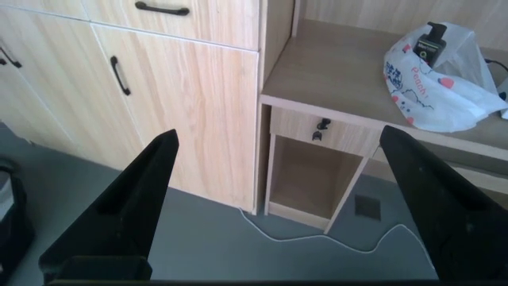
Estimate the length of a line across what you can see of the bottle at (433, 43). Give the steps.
Actual size ≈ 5.7 cm
Edge pixels: (421, 36), (443, 49)
Apparent size = sqrt((443 - 421)^2 + (49 - 36)^2) = 26 px
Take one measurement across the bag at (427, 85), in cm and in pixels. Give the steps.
Actual size ≈ 23.0 cm
Edge pixels: (394, 101), (483, 59)
Apparent size = sqrt((483 - 394)^2 + (101 - 59)^2) = 98 px
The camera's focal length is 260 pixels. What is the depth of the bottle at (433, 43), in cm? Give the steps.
Depth = focal length * actual size / apparent size = 260 * 5.7 / 26 = 57.0 cm
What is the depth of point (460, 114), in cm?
51.1
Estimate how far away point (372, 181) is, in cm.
121.4
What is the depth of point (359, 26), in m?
0.835
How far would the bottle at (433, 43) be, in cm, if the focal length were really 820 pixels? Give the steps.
Depth = focal length * actual size / apparent size = 820 * 5.7 / 26 = 179.8 cm
